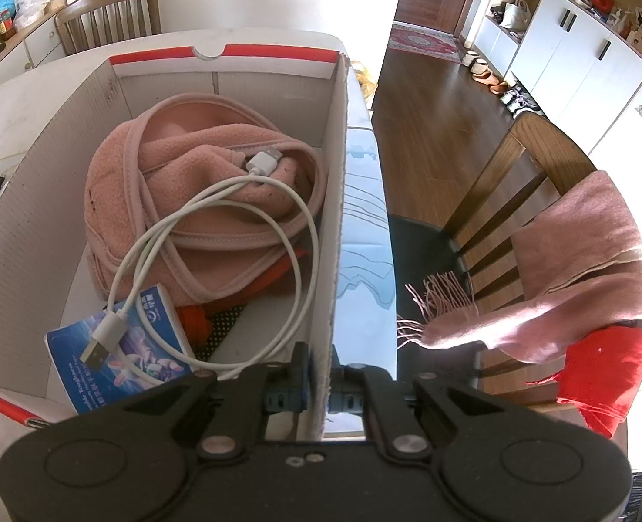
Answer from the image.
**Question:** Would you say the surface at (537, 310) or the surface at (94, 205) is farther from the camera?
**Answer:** the surface at (537, 310)

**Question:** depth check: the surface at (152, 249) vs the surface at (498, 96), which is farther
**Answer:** the surface at (498, 96)

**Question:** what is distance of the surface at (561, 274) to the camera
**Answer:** ~37.7 centimetres

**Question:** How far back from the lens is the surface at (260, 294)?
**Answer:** ~22.1 centimetres

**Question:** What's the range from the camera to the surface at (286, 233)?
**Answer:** ~19.2 centimetres

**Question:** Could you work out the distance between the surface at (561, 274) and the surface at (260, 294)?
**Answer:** ~41.8 centimetres

